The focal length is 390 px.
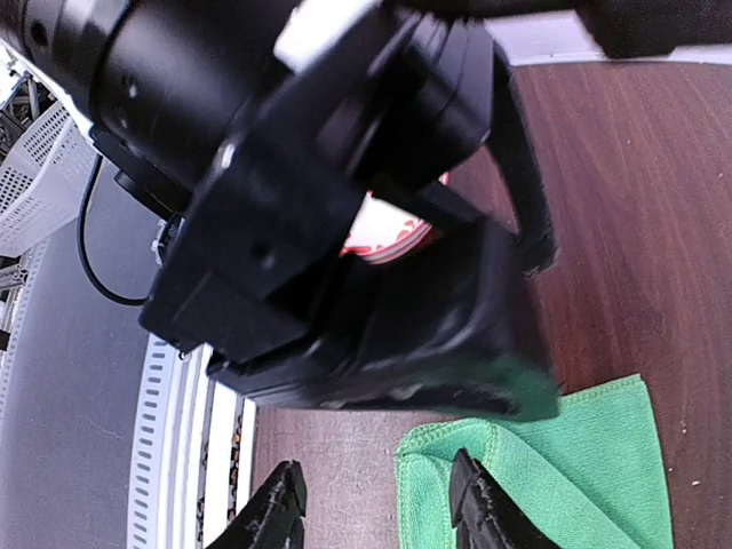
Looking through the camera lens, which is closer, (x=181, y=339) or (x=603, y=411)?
(x=181, y=339)

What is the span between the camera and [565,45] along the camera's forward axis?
319mm

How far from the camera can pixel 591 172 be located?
256 mm

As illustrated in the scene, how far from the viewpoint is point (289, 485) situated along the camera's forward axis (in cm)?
7.8

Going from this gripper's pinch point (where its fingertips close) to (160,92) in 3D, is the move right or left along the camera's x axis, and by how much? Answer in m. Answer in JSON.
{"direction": "left", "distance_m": 0.038}

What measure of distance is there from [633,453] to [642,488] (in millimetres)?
22

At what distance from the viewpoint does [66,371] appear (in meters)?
0.336

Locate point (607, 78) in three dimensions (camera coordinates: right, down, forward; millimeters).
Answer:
(224, -183, 288)

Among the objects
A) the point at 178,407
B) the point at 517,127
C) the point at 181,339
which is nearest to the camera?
the point at 181,339

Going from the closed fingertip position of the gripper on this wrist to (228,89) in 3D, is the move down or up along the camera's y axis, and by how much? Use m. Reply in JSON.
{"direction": "up", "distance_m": 0.085}

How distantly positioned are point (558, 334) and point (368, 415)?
129 mm

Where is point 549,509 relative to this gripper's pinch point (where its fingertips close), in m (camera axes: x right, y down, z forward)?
(0.090, 0.068, 0.067)

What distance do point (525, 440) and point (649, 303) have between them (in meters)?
0.119

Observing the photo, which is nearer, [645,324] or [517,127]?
[517,127]

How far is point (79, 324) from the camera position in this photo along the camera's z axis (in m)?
0.359

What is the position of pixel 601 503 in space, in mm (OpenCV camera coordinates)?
(127, 128, 162)

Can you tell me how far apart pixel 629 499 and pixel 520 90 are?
32.9 centimetres

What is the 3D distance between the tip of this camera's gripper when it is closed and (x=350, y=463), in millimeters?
146

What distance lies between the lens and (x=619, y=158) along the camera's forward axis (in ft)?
0.829

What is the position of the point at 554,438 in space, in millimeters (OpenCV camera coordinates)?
(102, 93, 188)

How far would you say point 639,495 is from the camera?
0.155m

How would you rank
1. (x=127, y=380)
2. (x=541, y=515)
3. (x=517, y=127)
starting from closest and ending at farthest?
1. (x=517, y=127)
2. (x=541, y=515)
3. (x=127, y=380)

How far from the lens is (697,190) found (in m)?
0.221

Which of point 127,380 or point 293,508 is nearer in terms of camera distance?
point 293,508

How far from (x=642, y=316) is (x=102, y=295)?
50.0 cm

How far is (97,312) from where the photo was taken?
1.166 feet

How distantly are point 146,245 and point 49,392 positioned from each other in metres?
0.225
